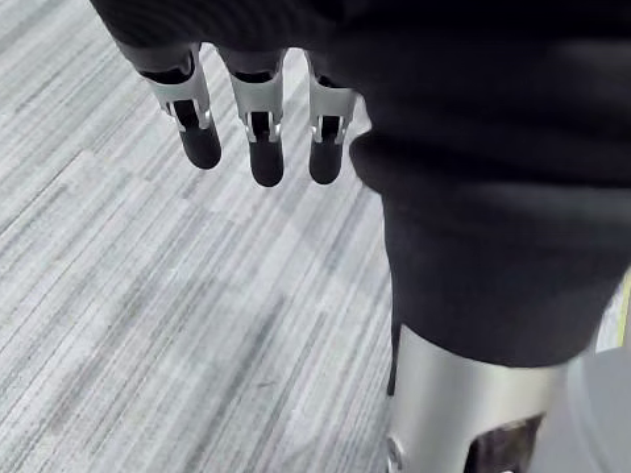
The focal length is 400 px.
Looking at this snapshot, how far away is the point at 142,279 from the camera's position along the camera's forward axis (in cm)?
62.6

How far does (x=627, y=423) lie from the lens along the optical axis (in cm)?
31.4

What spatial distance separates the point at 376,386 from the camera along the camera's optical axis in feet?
1.901

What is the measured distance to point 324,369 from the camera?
586 mm

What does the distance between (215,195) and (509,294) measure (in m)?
0.674

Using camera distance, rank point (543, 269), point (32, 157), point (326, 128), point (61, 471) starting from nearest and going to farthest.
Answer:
point (543, 269), point (326, 128), point (61, 471), point (32, 157)

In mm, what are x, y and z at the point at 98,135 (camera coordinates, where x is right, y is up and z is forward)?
(-378, 178, 726)

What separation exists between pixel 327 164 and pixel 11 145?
0.759 metres

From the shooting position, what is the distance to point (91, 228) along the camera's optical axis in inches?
25.77

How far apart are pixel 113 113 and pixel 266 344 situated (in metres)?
0.501

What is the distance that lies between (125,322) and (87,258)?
120mm

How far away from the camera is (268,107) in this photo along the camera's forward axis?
15.6 centimetres

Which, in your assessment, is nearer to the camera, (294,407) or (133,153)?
(294,407)

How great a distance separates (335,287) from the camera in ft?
2.092

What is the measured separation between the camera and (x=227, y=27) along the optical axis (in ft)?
0.216

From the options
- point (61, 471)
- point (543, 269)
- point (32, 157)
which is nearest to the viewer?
point (543, 269)

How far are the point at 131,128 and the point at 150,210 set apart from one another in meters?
0.173

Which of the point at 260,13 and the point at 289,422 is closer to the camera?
the point at 260,13

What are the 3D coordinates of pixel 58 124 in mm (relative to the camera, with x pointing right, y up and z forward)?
(-445, 195, 728)

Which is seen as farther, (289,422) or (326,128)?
(289,422)

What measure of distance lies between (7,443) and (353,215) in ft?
1.856

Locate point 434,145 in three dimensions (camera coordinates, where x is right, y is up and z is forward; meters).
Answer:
(0.015, 0.012, 0.050)

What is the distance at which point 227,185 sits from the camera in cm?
70.2
